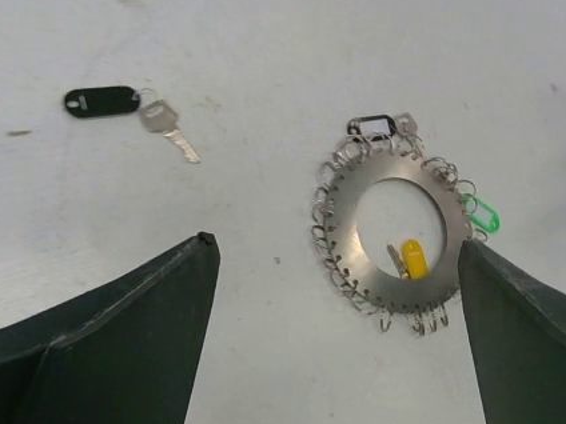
To look directly at the metal key seen at (158, 116), should a person facing the camera head-on turn right or left?
right
Shifting the gripper to the camera's right: is that moving closer to the metal key seen at (158, 116)?
no
As the wrist camera sees it, which direction, left or right, takes the gripper away from contact with the black-tagged key seen at (95, 102)?
right
If the yellow key seen at (413, 252) were moved to the opposite side of the gripper, would it then be to the right of the gripper from the camera's view?
no
Suppose the yellow key seen at (413, 252) and a cup placed at the exact middle of the image trade positions. Which way does the cup travel, left or right?
right
Would shoving the glossy green key tag seen at (483, 216) rightward bring it closer to the middle of the picture?
no
